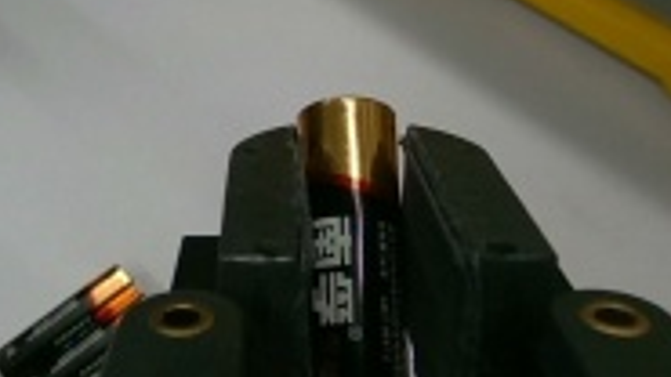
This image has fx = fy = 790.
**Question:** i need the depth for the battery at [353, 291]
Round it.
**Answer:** 0.10 meters.

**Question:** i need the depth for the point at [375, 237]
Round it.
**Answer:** 0.10 meters.

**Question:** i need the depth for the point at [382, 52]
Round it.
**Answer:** 0.33 meters.

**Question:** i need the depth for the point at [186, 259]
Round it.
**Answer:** 0.09 meters.

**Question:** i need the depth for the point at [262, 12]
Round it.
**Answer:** 0.34 meters.

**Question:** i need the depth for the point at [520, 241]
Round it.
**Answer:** 0.08 meters.

